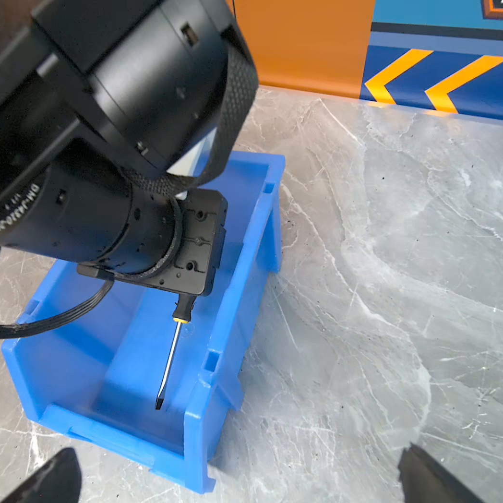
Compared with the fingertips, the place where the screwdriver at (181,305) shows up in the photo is higher.
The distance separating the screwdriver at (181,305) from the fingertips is 15.6 centimetres.
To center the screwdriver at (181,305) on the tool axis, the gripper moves 4.1 centimetres left and 3.8 centimetres down.
